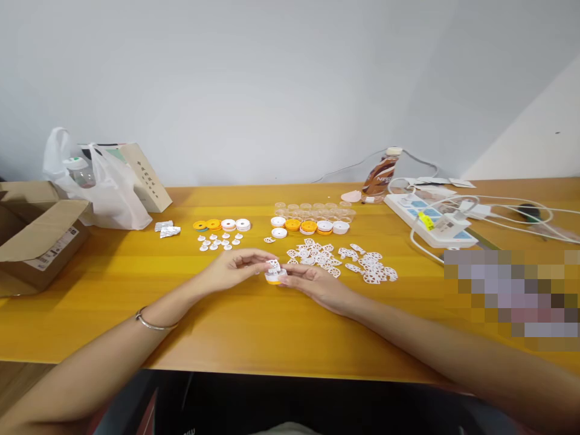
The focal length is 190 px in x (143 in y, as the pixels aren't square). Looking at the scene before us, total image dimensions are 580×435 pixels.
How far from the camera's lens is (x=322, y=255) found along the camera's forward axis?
0.386m

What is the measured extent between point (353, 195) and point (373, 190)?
62 mm

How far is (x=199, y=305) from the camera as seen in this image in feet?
0.907

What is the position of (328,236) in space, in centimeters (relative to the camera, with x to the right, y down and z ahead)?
(8.0, 5.7, 44.1)

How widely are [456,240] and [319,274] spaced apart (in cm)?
30.3

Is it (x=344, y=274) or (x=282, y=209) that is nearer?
(x=344, y=274)

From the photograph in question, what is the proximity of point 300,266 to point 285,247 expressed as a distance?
3.89 inches

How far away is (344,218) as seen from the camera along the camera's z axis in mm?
497

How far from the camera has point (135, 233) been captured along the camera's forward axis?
0.403 meters

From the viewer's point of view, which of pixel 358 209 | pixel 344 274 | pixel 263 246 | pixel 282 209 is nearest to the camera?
pixel 344 274

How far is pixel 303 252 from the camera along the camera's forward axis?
387mm

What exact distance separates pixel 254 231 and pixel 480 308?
0.371 m

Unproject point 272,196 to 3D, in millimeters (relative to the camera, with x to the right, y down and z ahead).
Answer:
(-56, -86, 580)

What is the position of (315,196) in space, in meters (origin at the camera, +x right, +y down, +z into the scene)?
(0.070, -0.081, 0.591)

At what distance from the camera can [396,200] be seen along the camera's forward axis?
537 millimetres

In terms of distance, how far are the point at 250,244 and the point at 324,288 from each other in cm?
19.3

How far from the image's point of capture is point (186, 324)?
0.832 ft

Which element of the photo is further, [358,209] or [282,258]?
[358,209]

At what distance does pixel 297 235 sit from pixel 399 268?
0.194 m

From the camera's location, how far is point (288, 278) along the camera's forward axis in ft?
0.881

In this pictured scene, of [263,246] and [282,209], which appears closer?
[263,246]

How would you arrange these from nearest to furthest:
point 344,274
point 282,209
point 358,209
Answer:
point 344,274, point 282,209, point 358,209

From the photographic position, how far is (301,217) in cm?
48.7
